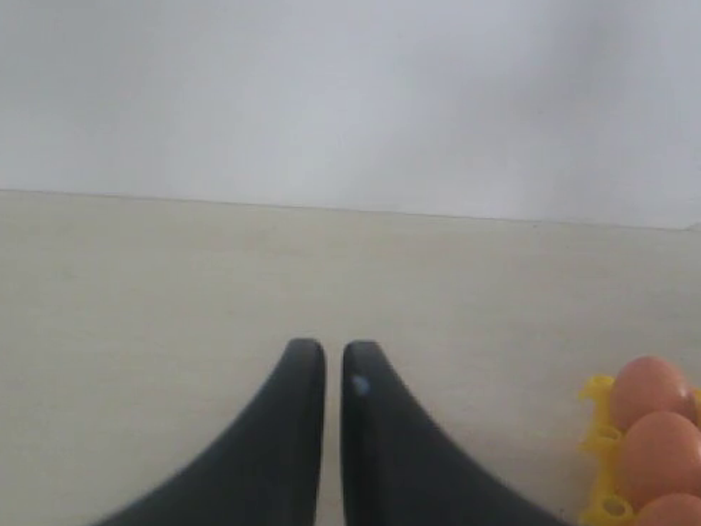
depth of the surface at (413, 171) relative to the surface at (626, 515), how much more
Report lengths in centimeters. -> 32.6
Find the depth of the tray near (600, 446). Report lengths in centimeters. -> 33.0
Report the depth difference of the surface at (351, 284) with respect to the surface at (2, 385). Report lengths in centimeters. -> 11.6
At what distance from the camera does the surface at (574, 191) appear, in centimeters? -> 61.9
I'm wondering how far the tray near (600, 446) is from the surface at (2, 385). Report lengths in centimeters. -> 31.9
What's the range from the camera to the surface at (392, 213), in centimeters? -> 63.4
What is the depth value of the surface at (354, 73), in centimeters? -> 56.7
